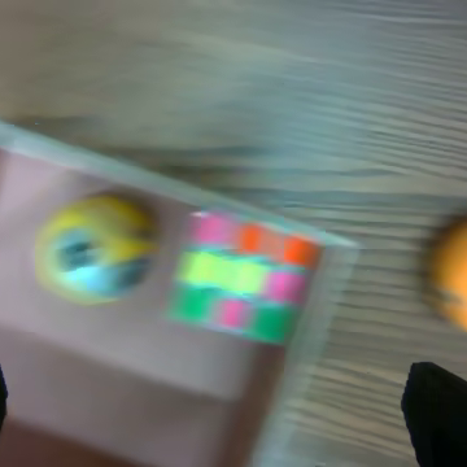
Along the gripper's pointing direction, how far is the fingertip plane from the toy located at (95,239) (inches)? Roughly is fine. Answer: About 5 in
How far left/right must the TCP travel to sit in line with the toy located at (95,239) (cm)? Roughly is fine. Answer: 5 cm left
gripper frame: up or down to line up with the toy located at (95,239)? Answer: Down
